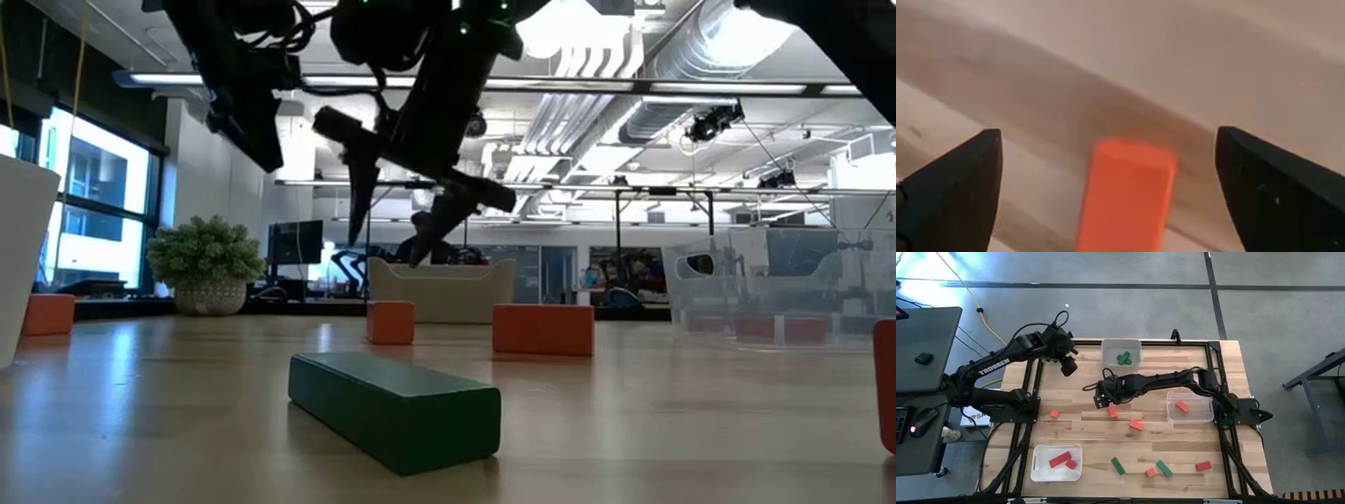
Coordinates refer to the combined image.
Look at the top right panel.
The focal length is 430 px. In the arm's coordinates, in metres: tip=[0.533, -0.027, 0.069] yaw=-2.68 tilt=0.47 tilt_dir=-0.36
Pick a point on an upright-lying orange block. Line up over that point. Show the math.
Upright-lying orange block: at (1121, 218)
Going straight down, the gripper lands at: (1156, 114)
Error right in the image ≈ -0.007 m
Error up in the image ≈ -0.034 m
Image right, in the arm's axes = (cos(yaw), sin(yaw)) = (cos(-2.68), sin(-2.68)) = (-0.895, -0.445)
Image up, in the arm's axes = (-sin(yaw), cos(yaw)) = (0.445, -0.895)
Move = error right · image right + error up · image up = -0.007 · (-0.895, -0.445) + (-0.034) · (0.445, -0.895) = (-0.009, 0.034) m
Target = tip + move = (0.533, -0.027) + (-0.009, 0.034) = (0.524, 0.007) m
Distance to move = √((-0.009)² + 0.034²) = 0.035 m
Already lined up (within 0.02 m)? 0.035 ≥ 0.02, so no
